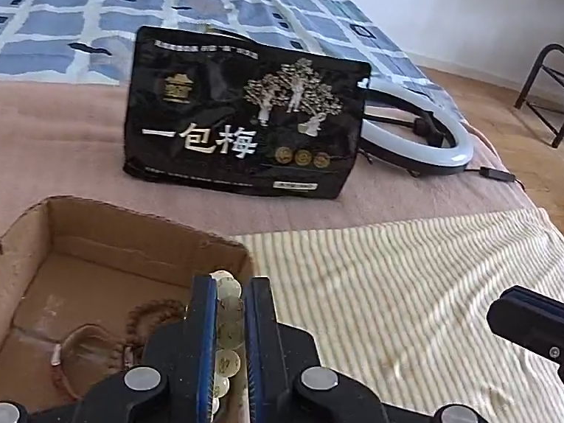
[INFO] object width the black snack bag at 231,113: 0.149 metres
[INFO] distance from the black snack bag at 231,113 to the cardboard box at 71,263: 0.205 metres
[INFO] farther item, the black snack bag at 231,113 vs the cardboard box at 71,263: the black snack bag
